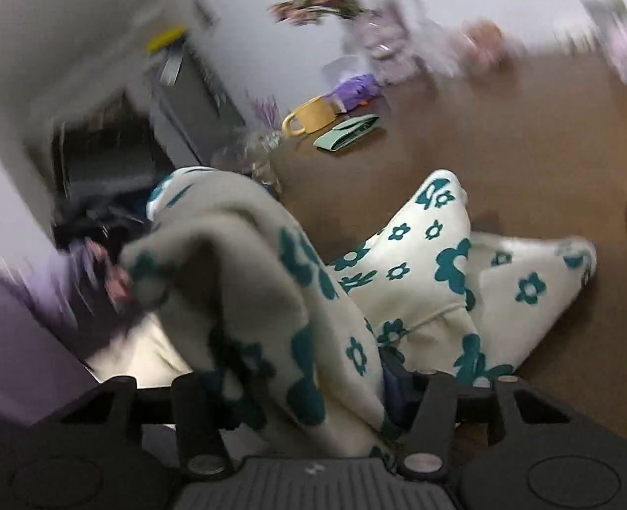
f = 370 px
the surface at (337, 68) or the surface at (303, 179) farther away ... surface at (337, 68)
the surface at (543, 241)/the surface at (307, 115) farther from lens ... surface at (307, 115)
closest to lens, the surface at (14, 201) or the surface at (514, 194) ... surface at (514, 194)
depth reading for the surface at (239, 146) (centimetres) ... 58.5
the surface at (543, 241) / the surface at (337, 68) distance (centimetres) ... 95.4
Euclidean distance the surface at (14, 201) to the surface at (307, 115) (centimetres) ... 314.0
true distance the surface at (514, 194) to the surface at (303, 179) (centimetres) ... 39.4
